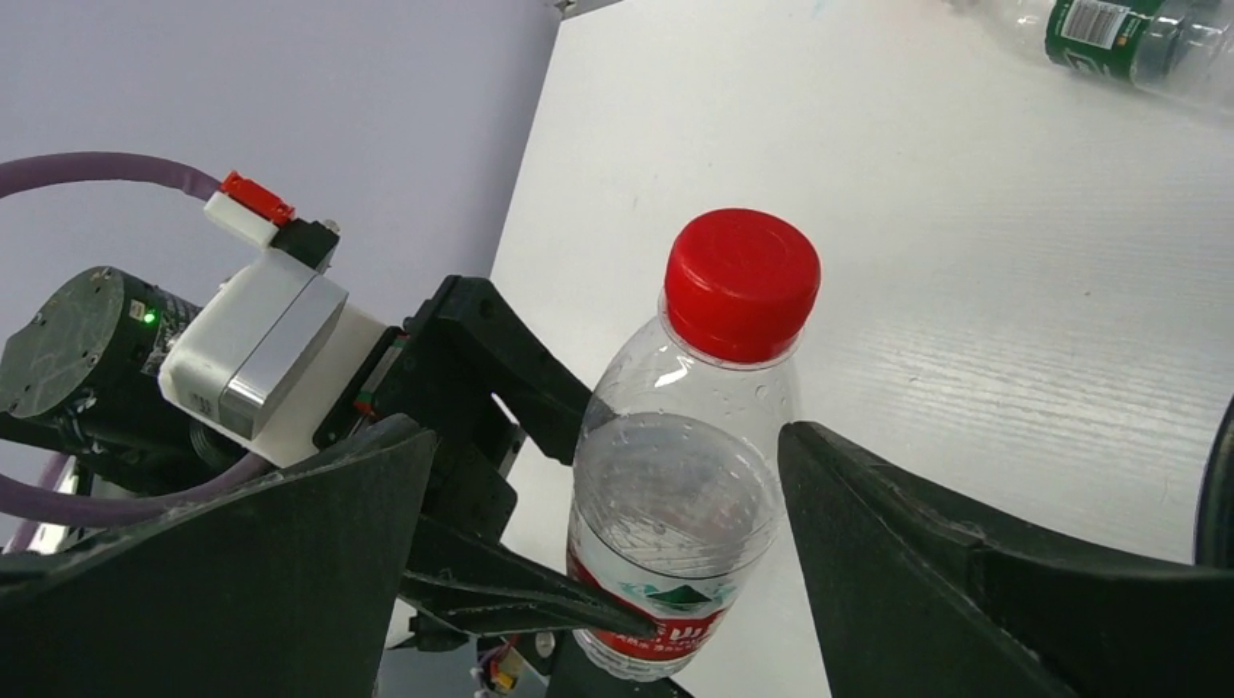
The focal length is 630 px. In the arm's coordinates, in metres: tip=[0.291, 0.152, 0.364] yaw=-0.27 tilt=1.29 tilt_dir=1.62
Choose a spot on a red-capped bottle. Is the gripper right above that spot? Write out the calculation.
Red-capped bottle: at (735, 291)
Where the gripper would land: (645, 429)
Error right in the image: about 0.043 m
Error up in the image: about 0.021 m
Image right, in the arm's axes = (cos(yaw), sin(yaw)) = (cos(-0.27), sin(-0.27)) = (0.964, -0.267)
Image up, in the arm's axes = (-sin(yaw), cos(yaw)) = (0.267, 0.964)
Move = error right * image right + error up * image up = 0.043 * (0.964, -0.267) + 0.021 * (0.267, 0.964) = (0.047, 0.009) m
New position = tip + move = (0.291, 0.152) + (0.047, 0.009) = (0.338, 0.161) m
Distance to move = sqrt(0.047^2 + 0.009^2) = 0.048 m
Lined up (within 0.02 m)? 0.048 >= 0.02, so no
